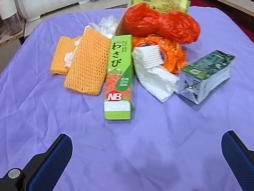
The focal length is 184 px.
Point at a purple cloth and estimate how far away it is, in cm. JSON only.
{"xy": [144, 154], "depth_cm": 22.9}
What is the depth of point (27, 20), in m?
0.68
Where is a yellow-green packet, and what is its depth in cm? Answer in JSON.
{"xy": [159, 1], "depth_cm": 41.1}
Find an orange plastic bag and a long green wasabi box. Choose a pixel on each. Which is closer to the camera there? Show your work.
Orange plastic bag: at (159, 23), depth ~ 35.6 cm
Long green wasabi box: at (118, 80), depth ~ 28.6 cm
Depths: 28.6 < 35.6
Closer: long green wasabi box
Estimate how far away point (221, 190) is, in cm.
18.5
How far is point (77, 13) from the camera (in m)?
0.60
